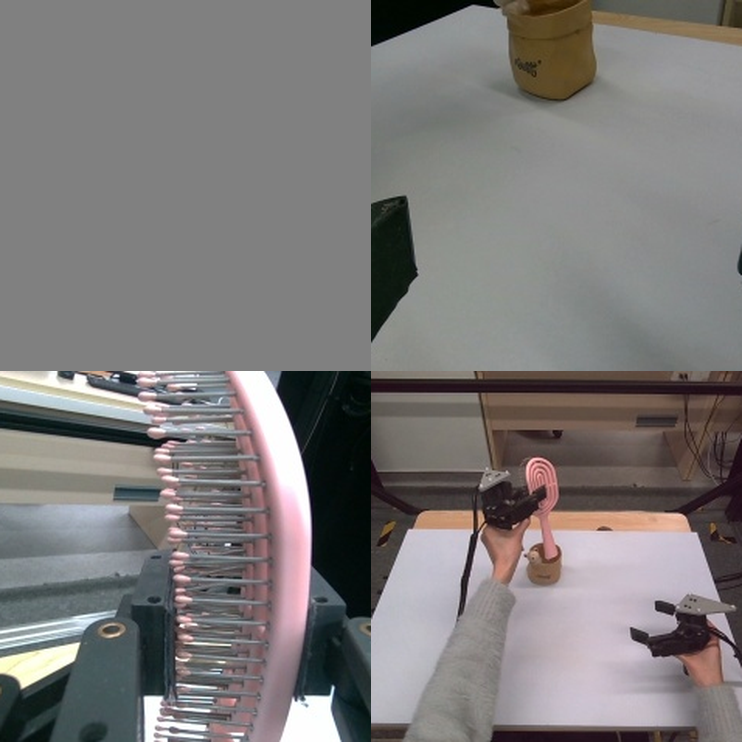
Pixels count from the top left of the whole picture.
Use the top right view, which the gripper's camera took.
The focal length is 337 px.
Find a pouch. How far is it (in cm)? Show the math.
Location: (550, 53)
Opposite edges: (509, 51), (593, 45)
Size in pixels = √((593 − 509)² + (51 − 45)²) = 84 px
Physical size ≈ 7.6 cm
Depth = focal length × physical size / size in pixels = 337 × 7.6 / 84 = 30.5 cm
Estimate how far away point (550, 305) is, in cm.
16.5
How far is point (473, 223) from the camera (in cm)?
21.6
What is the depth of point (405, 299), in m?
0.18
